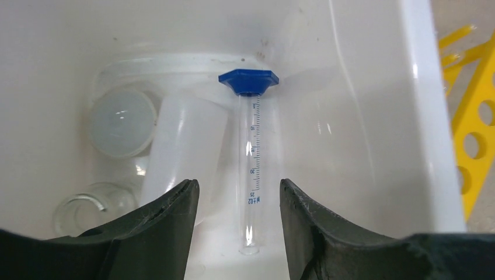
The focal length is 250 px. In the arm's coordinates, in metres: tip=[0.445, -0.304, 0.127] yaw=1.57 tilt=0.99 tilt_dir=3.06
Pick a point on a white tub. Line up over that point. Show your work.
White tub: at (356, 132)
Where the gripper would land: (228, 181)
Error right in the image ≈ 0.061 m
Error up in the image ≈ 0.028 m
Image right, in the arm's axes = (cos(yaw), sin(yaw)) = (cos(1.57), sin(1.57)) = (0.001, 1.000)
Image up, in the arm's axes = (-sin(yaw), cos(yaw)) = (-1.000, 0.001)
Move = error right × image right + error up × image up = 0.061 × (0.001, 1.000) + 0.028 × (-1.000, 0.001) = (-0.028, 0.061) m
Goal = tip + move = (0.445, -0.304) + (-0.028, 0.061) = (0.417, -0.243) m
Length of the move = √((-0.028)² + 0.061²) = 0.067 m
Lined up already (within 0.02 m)? 0.067 ≥ 0.02, so no
